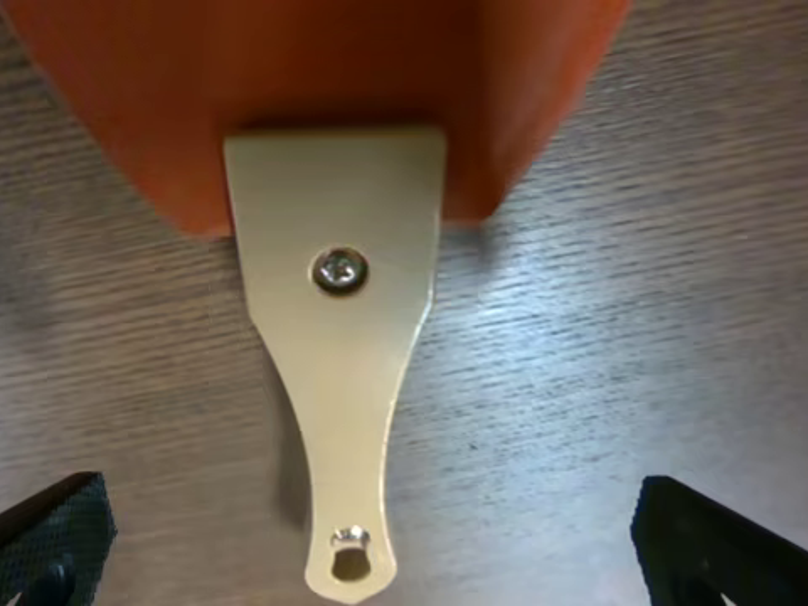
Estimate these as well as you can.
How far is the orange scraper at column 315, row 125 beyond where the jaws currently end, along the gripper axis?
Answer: 1.5 cm along the approach axis.
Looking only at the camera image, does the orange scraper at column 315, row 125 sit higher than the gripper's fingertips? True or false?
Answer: True.
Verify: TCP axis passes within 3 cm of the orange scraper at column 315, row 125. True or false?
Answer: false
